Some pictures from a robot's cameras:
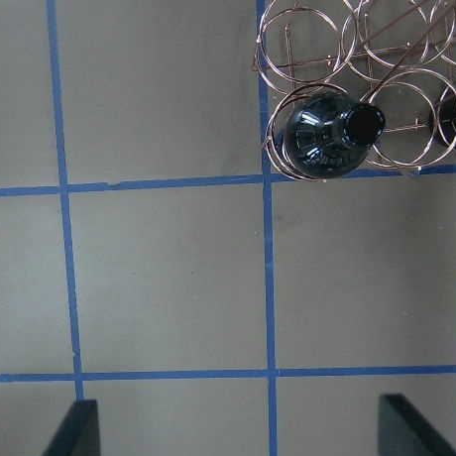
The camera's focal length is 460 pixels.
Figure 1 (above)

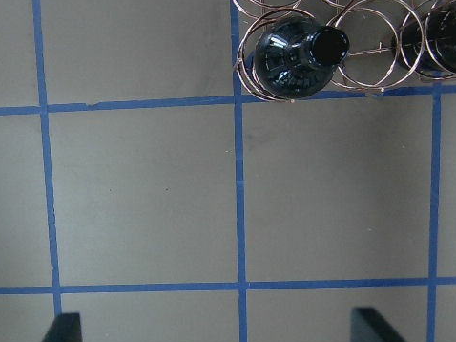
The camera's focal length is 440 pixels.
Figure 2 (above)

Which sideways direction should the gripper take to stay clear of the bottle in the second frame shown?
Left
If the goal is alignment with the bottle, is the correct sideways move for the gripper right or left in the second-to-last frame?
Right
